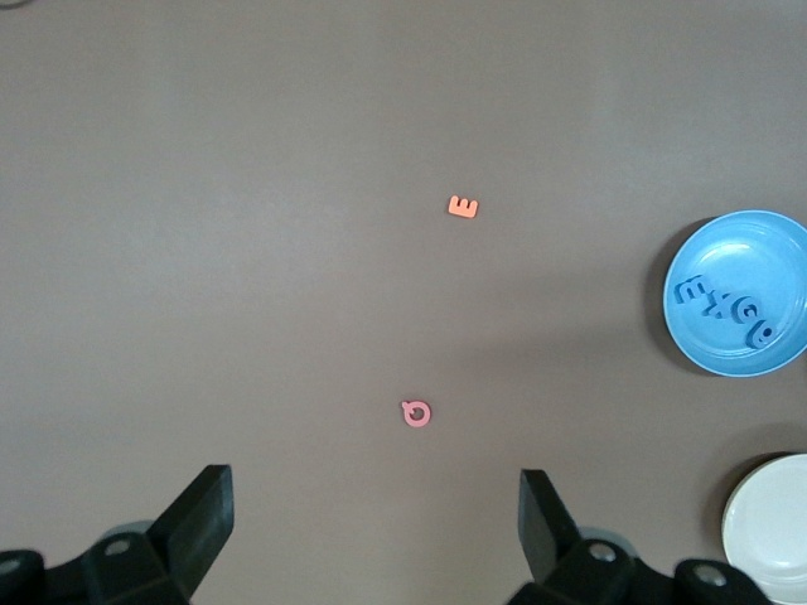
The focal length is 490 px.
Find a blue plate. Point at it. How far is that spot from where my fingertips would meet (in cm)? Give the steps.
Where the fingertips would meet: pixel (376, 492), depth ≈ 16.4 cm
Blue plate: pixel (738, 293), depth ≈ 59.1 cm
Ahead = object depth - fingertip depth = 59.1 - 16.4 = 42.7 cm
Right of the fingertips ≈ 41.4 cm
Down from the fingertips ≈ -8.1 cm
Total distance = √(ahead² + right² + down²) = √(42.7² + 41.4² + (-8.1)²) = 60.0 cm
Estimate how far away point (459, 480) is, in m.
0.62
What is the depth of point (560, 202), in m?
0.59
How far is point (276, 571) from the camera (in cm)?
63.7
